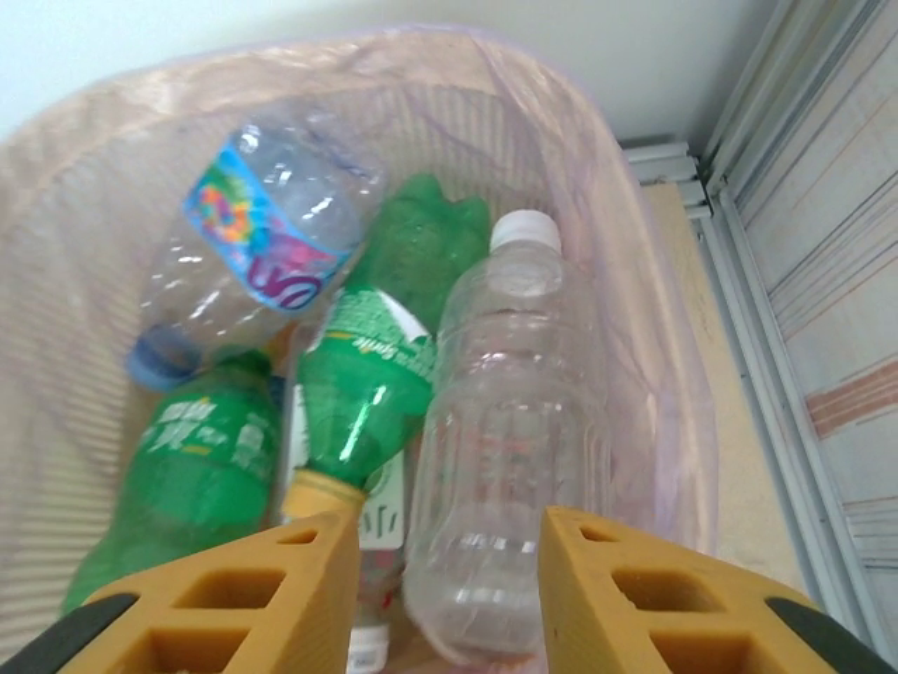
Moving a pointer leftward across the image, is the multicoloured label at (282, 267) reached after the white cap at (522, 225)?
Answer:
yes
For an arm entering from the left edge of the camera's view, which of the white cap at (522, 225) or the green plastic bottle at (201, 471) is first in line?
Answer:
the green plastic bottle
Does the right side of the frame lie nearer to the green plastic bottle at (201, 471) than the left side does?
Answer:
no
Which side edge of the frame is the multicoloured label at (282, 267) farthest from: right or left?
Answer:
right
